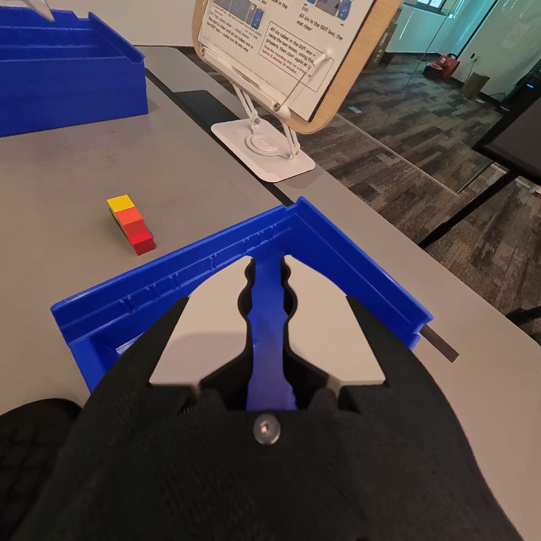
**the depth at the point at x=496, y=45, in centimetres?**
423.3 centimetres

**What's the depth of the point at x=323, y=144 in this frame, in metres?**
2.138 metres

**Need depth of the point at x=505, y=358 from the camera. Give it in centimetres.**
36.4 centimetres

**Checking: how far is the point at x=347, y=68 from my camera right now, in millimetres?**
298 millimetres

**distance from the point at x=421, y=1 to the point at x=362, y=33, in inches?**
275.2 inches

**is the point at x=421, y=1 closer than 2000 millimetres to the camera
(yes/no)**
No

